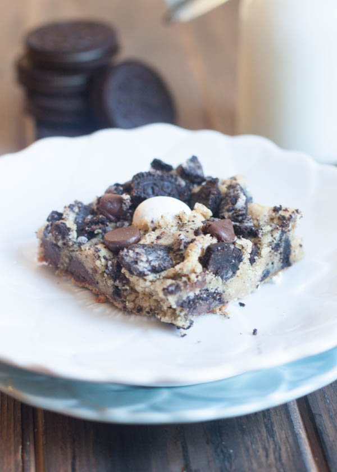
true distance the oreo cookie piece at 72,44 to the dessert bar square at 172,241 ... 17cm
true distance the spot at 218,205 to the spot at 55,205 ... 6cm
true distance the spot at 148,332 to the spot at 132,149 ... 10cm
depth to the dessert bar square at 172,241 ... 26cm
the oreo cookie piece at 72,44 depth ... 40cm
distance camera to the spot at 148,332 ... 25cm
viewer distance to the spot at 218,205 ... 28cm
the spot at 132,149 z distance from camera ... 32cm
